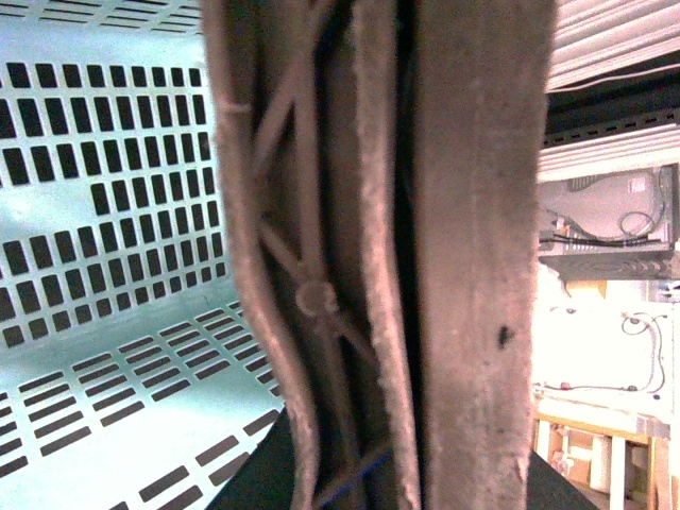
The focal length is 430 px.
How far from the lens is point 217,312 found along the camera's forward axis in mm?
285

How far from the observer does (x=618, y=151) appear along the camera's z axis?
68.3cm

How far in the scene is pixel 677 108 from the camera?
21.66 inches

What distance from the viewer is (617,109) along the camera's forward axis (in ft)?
1.966

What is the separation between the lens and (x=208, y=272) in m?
0.282
